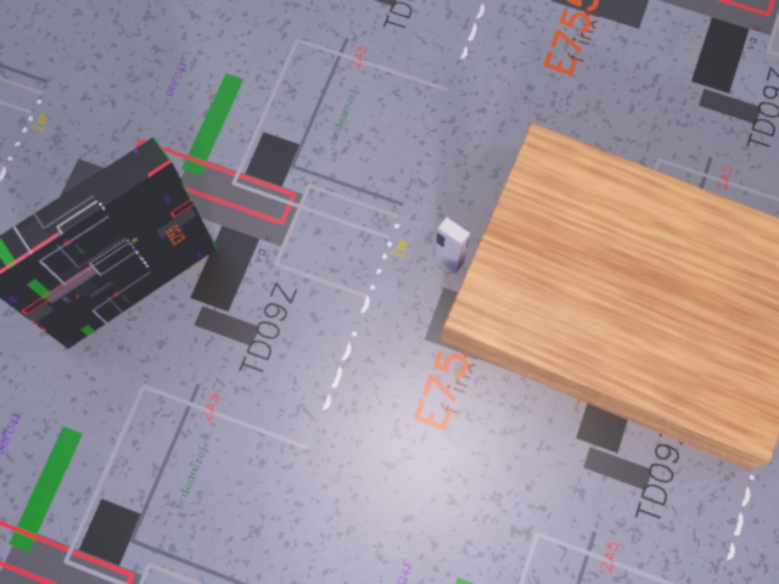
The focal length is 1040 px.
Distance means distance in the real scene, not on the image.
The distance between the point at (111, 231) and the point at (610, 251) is 0.294 m.
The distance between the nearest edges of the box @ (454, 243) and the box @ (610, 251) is 0.006 m.
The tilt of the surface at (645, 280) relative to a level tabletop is 0°.
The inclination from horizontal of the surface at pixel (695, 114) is 0°.
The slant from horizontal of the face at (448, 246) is 90°.
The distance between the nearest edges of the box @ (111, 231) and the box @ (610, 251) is 0.157 m.
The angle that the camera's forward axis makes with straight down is 16°.
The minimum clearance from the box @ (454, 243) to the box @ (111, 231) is 0.141 m.
